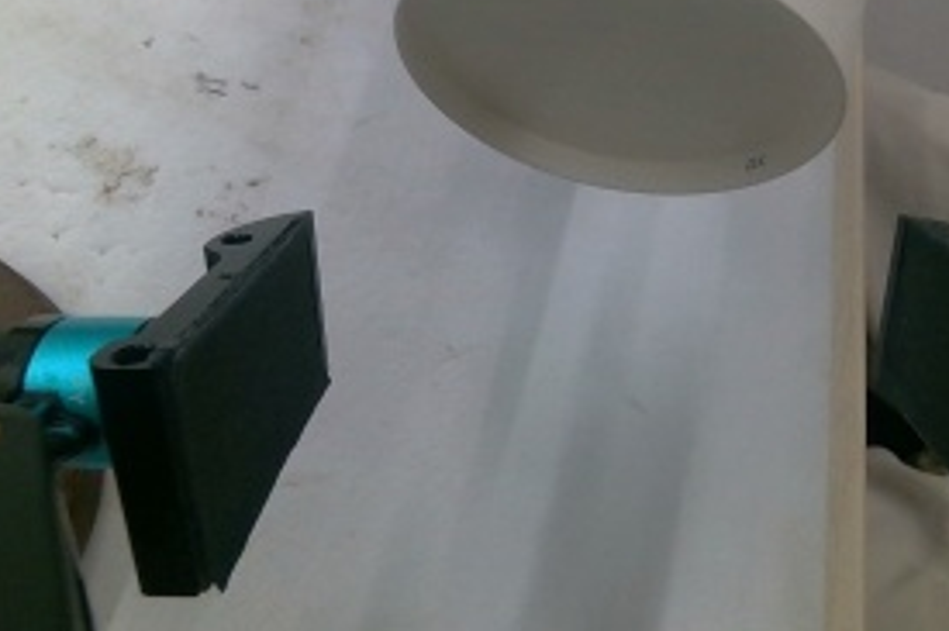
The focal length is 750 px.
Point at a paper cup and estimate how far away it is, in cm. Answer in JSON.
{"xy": [633, 1], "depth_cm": 7.2}
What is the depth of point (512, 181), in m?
0.187
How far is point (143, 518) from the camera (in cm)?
7.1
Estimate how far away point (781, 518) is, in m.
0.163
